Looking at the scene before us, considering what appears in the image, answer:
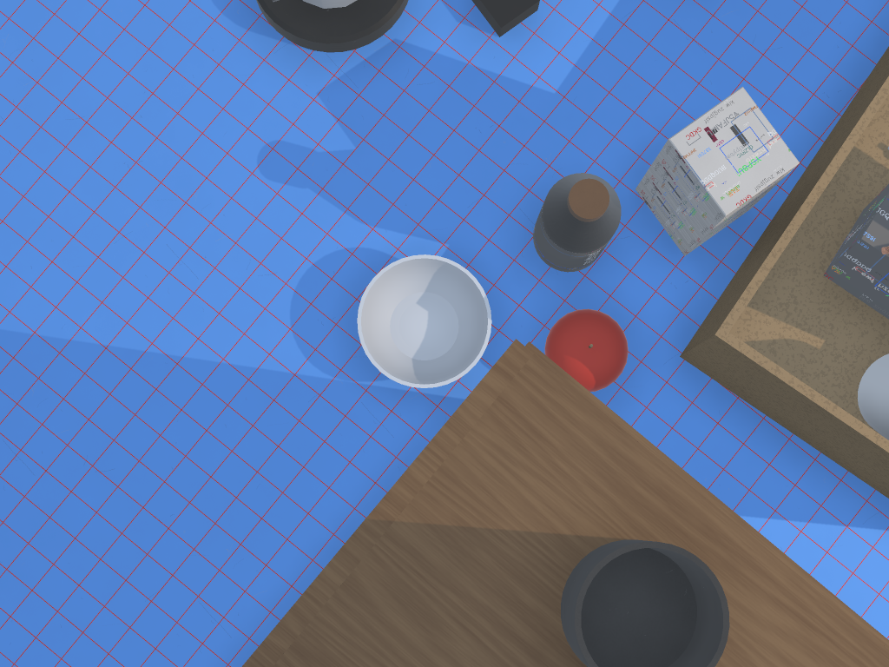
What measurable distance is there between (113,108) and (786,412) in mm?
605

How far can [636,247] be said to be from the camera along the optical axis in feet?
4.727

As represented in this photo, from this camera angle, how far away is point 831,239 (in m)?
1.441

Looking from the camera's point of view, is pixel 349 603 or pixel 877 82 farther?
pixel 877 82

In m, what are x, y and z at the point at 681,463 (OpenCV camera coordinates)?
(0.194, 0.106, 1.422)

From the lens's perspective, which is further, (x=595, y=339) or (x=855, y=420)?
(x=595, y=339)

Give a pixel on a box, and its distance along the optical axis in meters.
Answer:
(714, 171), 1.252 meters

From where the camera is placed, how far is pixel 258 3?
4.727 ft

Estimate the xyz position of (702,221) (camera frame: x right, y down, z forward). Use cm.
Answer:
(19.6, -8.5, 131.7)

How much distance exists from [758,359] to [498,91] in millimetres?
346

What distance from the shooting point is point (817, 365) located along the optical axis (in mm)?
1430

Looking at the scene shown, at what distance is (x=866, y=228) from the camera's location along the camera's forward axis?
1351mm

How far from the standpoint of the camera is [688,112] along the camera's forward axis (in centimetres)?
145.4

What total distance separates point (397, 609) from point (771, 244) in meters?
0.519

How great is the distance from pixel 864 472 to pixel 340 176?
48.9 cm

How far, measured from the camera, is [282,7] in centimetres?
142.2

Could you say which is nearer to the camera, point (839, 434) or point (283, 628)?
point (283, 628)

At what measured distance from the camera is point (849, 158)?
144.9cm
